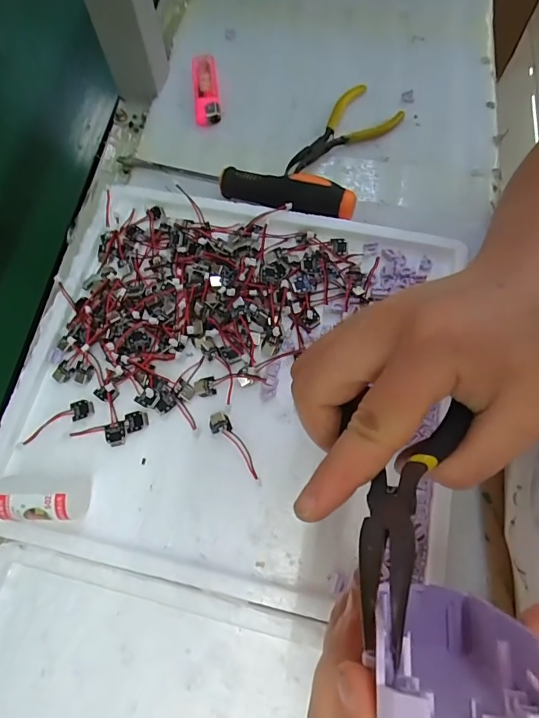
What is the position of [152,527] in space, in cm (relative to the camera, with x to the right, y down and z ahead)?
(-6.8, 9.9, 25.8)

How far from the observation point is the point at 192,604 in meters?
0.235

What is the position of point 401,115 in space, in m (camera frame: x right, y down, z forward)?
(0.111, -0.207, 0.373)

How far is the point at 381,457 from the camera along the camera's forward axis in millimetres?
157

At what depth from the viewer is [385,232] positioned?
0.317 metres

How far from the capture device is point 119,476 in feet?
0.881

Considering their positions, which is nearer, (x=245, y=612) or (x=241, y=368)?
(x=245, y=612)

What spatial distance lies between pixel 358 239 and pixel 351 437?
198 mm

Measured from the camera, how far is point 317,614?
0.234m

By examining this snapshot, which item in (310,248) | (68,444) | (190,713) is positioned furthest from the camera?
(310,248)

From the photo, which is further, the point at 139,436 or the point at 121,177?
the point at 121,177

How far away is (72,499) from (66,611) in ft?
0.194

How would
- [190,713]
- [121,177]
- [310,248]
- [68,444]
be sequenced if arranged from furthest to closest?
[121,177], [310,248], [68,444], [190,713]

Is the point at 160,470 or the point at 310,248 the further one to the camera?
the point at 310,248

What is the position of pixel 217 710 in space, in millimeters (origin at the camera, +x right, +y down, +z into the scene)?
(-27, 179, 225)

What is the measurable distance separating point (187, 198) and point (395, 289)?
6.53 inches

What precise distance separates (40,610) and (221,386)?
0.521 feet

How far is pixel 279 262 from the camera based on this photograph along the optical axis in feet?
1.016

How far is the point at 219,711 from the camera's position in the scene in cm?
22.5

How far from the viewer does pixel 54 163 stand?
1.421 feet

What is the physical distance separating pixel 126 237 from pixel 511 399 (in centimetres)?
27.5

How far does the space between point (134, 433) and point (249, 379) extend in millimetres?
79

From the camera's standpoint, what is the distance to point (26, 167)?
0.428 meters
